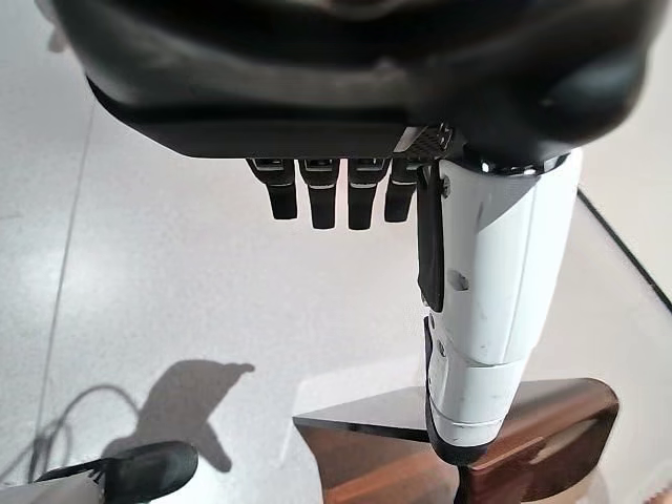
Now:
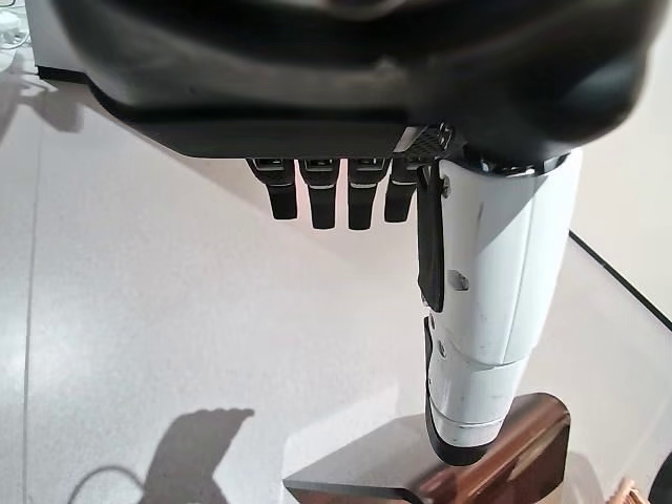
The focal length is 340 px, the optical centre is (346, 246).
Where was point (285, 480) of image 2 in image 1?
[295, 417]
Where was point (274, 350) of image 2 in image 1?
[300, 295]
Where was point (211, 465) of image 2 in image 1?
[225, 389]
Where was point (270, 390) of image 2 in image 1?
[291, 331]
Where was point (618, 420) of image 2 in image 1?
[641, 441]
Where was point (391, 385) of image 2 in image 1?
[411, 354]
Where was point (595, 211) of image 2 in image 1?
[654, 225]
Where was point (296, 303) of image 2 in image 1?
[328, 256]
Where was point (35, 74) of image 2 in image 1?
out of view
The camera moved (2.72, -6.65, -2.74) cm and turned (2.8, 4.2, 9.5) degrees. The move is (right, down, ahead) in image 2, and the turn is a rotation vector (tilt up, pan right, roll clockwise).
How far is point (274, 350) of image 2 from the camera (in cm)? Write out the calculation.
Same point in image 1: (300, 295)
Lens distortion: small
Corrected for the turn = (300, 295) rotated by (-2.8, -4.2, -9.5) degrees = (284, 322)
Disparity in y = 322 - 350 = -28 px
Pixels from centre = 322 - 246 = 76 px
Depth = (focal length · move down - pixels from centre · move ahead) / disparity = (340 · (-6.65) - 76 · (-2.74)) / (-28) = (-2261 - (-208.24)) / (-28) = -2052.76 / (-28) = 73.3 cm
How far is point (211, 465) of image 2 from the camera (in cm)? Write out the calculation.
Same point in image 1: (225, 389)
Lens distortion: small
Corrected for the turn = (225, 389) rotated by (-2.8, -4.2, -9.5) degrees = (221, 434)
Disparity in y = 434 - 465 = -31 px
Pixels from centre = 434 - 246 = 188 px
Depth = (focal length · move down - pixels from centre · move ahead) / disparity = (340 · (-6.65) - 188 · (-2.74)) / (-31) = (-2261 - (-515.12)) / (-31) = -1745.88 / (-31) = 56.3 cm
